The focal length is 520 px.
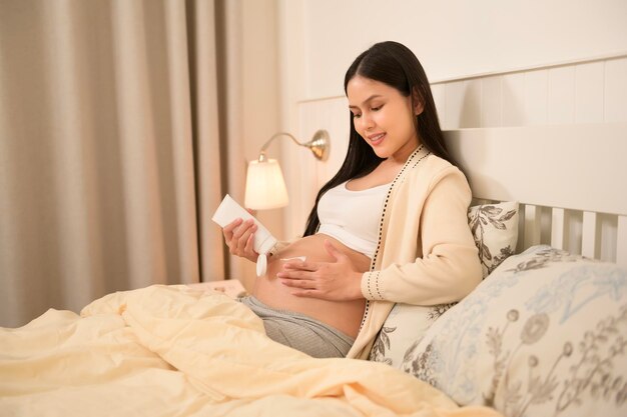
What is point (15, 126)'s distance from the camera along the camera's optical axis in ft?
6.47

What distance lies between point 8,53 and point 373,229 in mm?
1562

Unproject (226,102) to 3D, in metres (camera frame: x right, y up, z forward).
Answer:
(-0.38, 0.47, 2.31)

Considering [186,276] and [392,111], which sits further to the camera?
[186,276]

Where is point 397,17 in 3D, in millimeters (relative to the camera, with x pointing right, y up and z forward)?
(277, 635, 1729)

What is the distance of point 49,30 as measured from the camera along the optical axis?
199 centimetres

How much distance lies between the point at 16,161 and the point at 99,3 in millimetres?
716

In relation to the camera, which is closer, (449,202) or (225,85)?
(449,202)

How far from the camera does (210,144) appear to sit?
87.4 inches

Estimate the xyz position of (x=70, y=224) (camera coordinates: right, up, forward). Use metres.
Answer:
(-0.95, -0.06, 2.03)

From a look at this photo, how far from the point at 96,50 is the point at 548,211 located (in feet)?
5.93

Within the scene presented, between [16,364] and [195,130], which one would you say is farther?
[195,130]

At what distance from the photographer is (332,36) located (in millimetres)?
2125

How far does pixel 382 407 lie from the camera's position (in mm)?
846

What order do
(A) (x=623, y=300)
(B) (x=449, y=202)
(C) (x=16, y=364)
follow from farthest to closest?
(B) (x=449, y=202) → (C) (x=16, y=364) → (A) (x=623, y=300)

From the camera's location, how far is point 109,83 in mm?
2156

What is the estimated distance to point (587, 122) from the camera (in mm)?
1108

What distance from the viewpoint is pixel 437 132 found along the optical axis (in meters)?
1.36

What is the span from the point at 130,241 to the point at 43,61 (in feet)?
2.55

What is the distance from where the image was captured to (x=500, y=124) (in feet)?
4.34

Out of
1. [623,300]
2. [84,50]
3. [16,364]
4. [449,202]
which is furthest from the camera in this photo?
[84,50]

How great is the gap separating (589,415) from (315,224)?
1.09m

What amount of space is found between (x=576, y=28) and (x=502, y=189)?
1.26 feet
